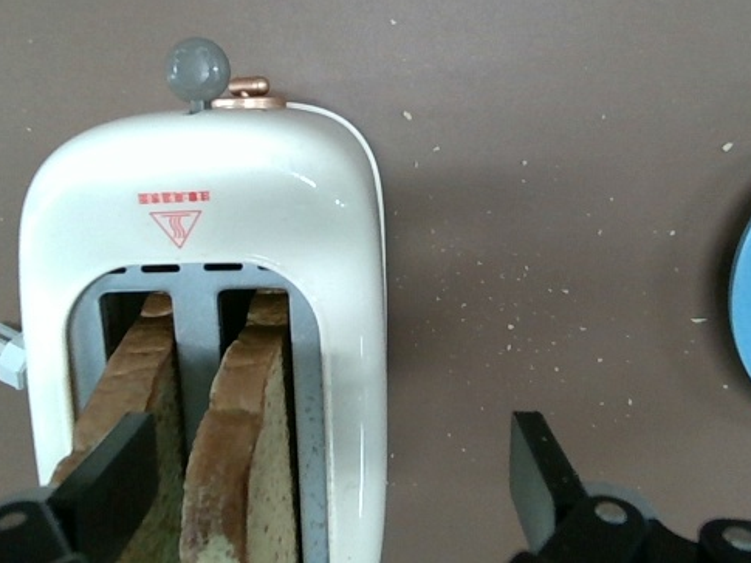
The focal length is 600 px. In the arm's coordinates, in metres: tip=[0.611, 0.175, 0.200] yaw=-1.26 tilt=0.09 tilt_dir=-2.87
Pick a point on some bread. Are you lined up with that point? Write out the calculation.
Bread: at (239, 497)
Spot straight below the gripper: (344, 352)
Offset right in the image ≈ -0.025 m
Offset up in the image ≈ -0.014 m
Image right, in the arm's axes = (cos(yaw), sin(yaw)) = (cos(-1.26), sin(-1.26)) = (0.306, -0.952)
Image up, in the arm's axes = (-sin(yaw), cos(yaw)) = (0.952, 0.306)
Move = offset right × image right + offset up × image up = -0.025 × (0.306, -0.952) + (-0.014) × (0.952, 0.306) = (-0.021, 0.020) m
Goal = tip + move = (0.611, 0.175) + (-0.021, 0.020) = (0.590, 0.195) m
Distance to move = √((-0.021)² + 0.020²) = 0.029 m
Lined up (within 0.02 m)? 0.029 ≥ 0.02, so no
